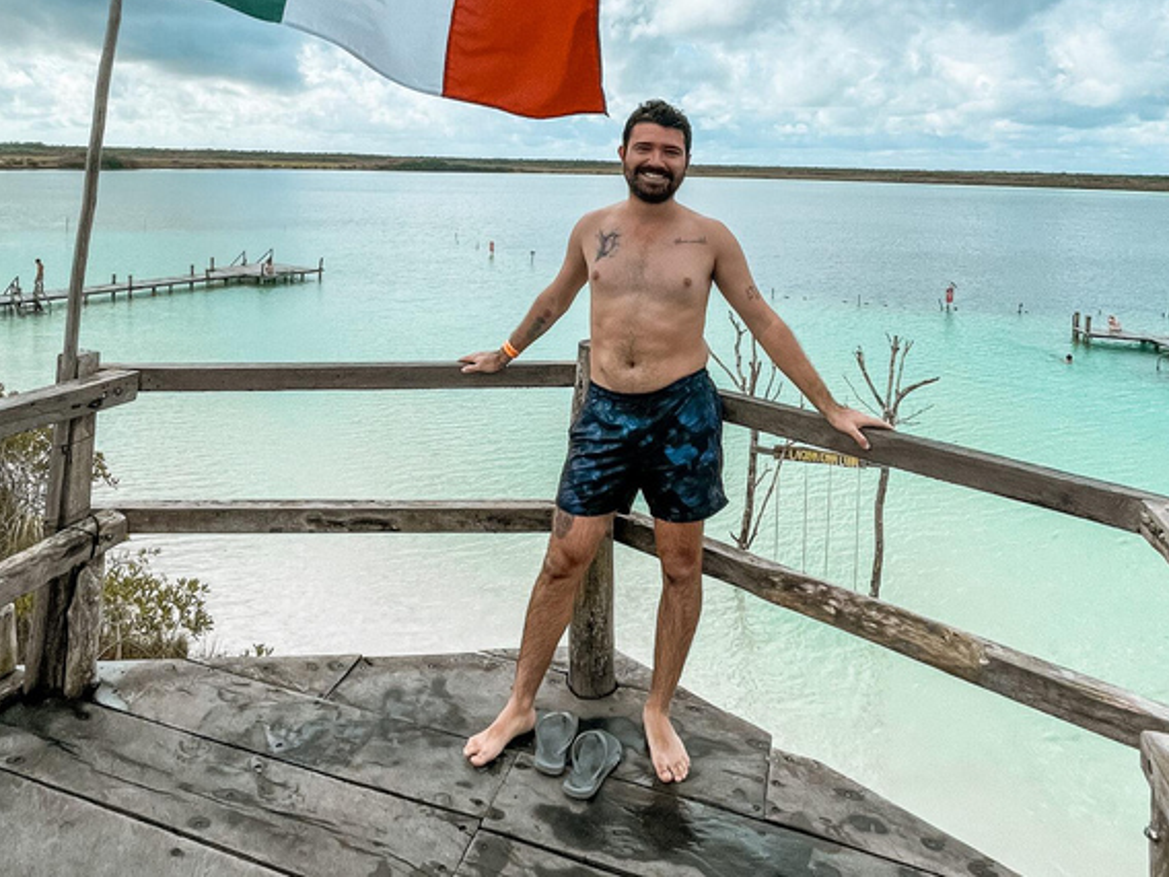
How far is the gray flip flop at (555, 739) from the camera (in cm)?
282.2
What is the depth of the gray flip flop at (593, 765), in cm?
271.7
